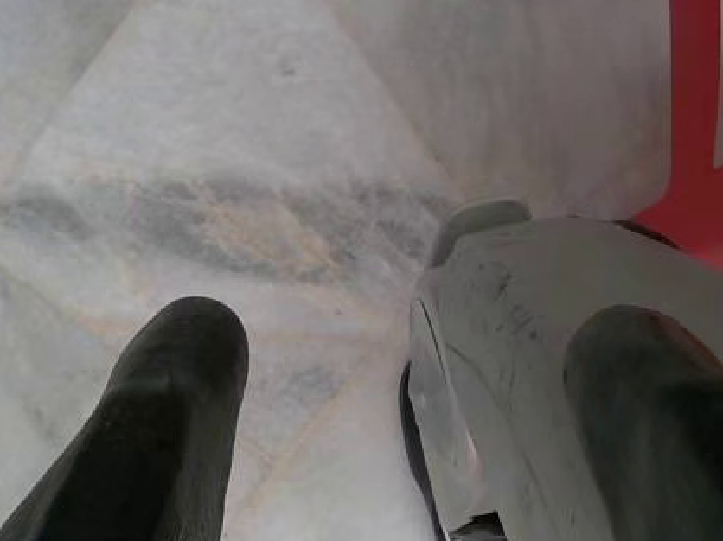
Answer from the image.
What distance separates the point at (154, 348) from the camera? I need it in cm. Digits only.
8.4

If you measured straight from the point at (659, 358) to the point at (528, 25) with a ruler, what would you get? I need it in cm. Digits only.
52.1

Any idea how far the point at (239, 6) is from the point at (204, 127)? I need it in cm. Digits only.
9.9

